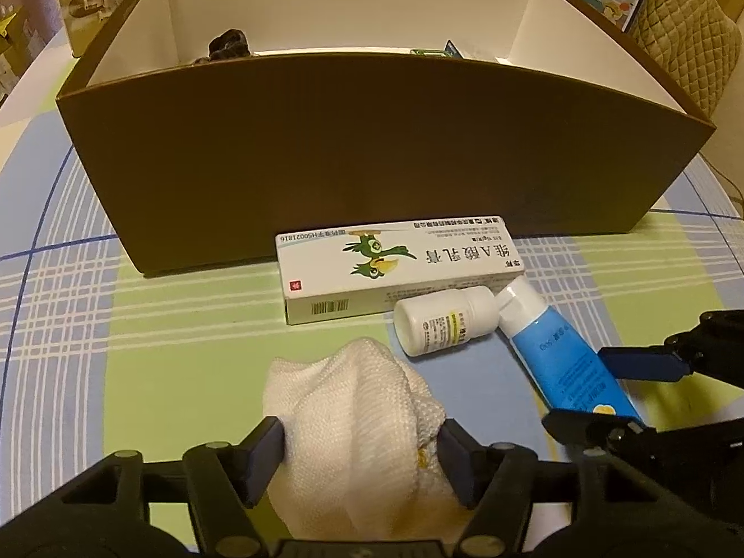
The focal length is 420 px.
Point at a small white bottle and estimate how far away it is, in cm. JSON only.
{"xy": [443, 321], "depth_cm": 18.9}
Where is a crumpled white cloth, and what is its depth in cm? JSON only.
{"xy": [350, 396], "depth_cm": 14.2}
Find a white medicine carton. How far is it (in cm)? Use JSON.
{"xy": [395, 273], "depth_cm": 19.8}
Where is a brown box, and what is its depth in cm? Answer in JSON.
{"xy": [384, 155], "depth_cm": 17.0}
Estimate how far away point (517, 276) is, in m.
0.21
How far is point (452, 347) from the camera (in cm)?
21.1
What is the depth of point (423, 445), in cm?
13.9
